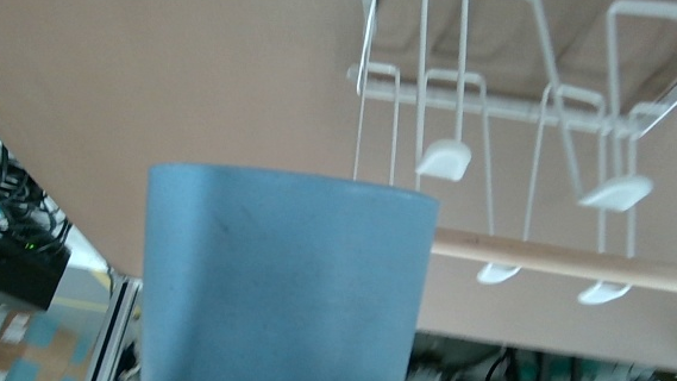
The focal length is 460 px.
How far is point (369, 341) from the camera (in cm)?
11.7
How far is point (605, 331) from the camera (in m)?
0.776
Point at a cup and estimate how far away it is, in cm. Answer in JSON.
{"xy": [286, 374], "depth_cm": 11.4}
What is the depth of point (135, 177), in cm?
57.2
